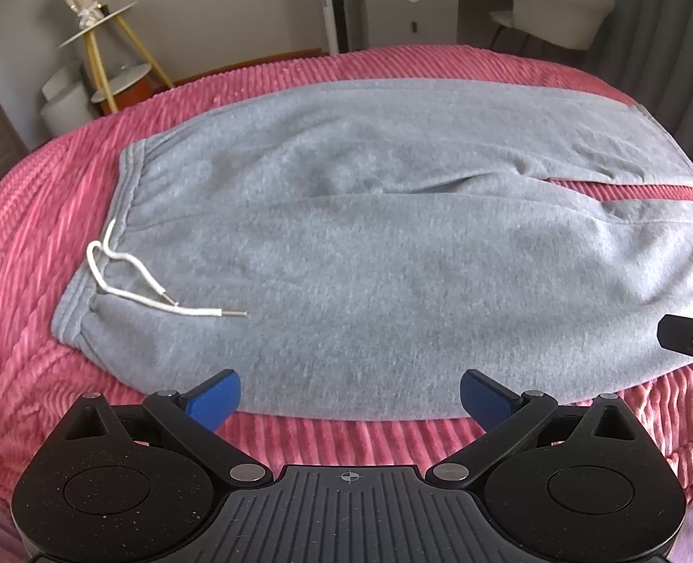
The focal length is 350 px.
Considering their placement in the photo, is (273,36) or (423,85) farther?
(273,36)

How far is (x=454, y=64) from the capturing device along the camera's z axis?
543mm

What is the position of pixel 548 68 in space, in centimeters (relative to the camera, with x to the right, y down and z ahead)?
(43.7, -47.0, 55.9)

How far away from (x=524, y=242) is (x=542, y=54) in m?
1.890

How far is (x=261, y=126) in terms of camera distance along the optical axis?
18.12 inches

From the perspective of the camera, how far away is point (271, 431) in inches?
10.04

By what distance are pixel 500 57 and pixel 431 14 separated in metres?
0.950

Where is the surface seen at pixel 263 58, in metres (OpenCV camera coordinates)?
(-0.486, -1.312, 1.698)

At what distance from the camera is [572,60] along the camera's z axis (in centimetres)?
128.3

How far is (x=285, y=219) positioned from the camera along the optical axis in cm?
35.4

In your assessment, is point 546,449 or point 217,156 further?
point 217,156

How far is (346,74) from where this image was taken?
21.08 inches

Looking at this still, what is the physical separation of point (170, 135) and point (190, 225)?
209 millimetres

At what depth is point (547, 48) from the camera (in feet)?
4.420

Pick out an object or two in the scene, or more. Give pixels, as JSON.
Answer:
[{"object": "pink ribbed bedspread", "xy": [34, 243]}]

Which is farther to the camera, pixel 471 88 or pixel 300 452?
pixel 471 88

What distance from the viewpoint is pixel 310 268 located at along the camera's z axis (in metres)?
0.331

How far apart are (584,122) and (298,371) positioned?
23.84 inches
